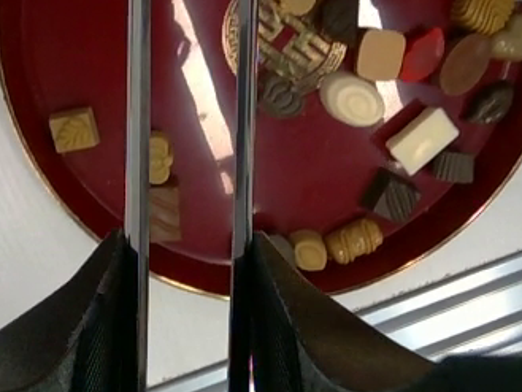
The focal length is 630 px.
If the photo were flipped horizontally, which side would the cream-white bar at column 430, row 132 be on, right or left?

left

Which way should the cream-white bar slide to reach the farther side edge of the photo, right or left?

left

